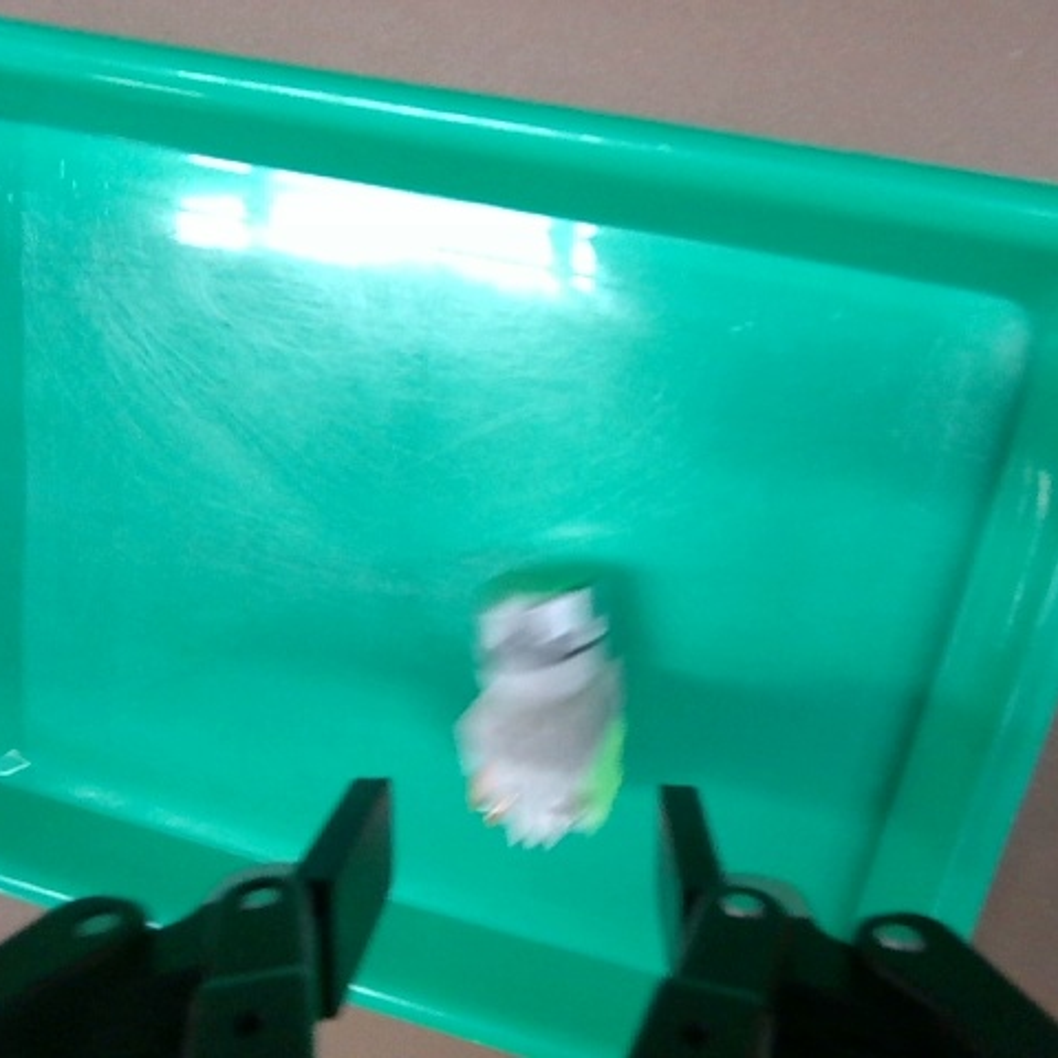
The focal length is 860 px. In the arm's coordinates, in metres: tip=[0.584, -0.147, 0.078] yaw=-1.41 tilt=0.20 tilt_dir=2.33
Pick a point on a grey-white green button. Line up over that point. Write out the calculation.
Grey-white green button: pixel (549, 719)
Spot straight below the gripper: (569, 743)
Offset right in the picture ≈ -0.005 m
Offset up in the picture ≈ 0.005 m
Picture right, in the arm's axes = (cos(yaw), sin(yaw)) = (cos(-1.41), sin(-1.41)) = (0.160, -0.987)
Picture up, in the arm's axes = (-sin(yaw), cos(yaw)) = (0.987, 0.160)
Move = offset right · picture right + offset up · picture up = -0.005 · (0.160, -0.987) + 0.005 · (0.987, 0.160) = (0.004, 0.006) m
Target = tip + move = (0.584, -0.147) + (0.004, 0.006) = (0.588, -0.141) m
Distance to move = √(0.004² + 0.006²) = 0.007 m
Lined up before the move (within 0.02 m)? 0.007 < 0.02, so yes
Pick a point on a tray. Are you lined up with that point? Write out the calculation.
Tray: pixel (128, 355)
Spot straight below the gripper: (569, 743)
Offset right in the picture ≈ -0.131 m
Offset up in the picture ≈ 0.098 m
Picture right, in the arm's axes = (cos(yaw), sin(yaw)) = (cos(-1.41), sin(-1.41)) = (0.160, -0.987)
Picture up, in the arm's axes = (-sin(yaw), cos(yaw)) = (0.987, 0.160)
Move = offset right · picture right + offset up · picture up = -0.131 · (0.160, -0.987) + 0.098 · (0.987, 0.160) = (0.076, 0.145) m
Target = tip + move = (0.584, -0.147) + (0.076, 0.145) = (0.660, -0.002) m
Distance to move = √(0.076² + 0.145²) = 0.164 m
Lined up (within 0.02 m)? 0.164 ≥ 0.02, so no
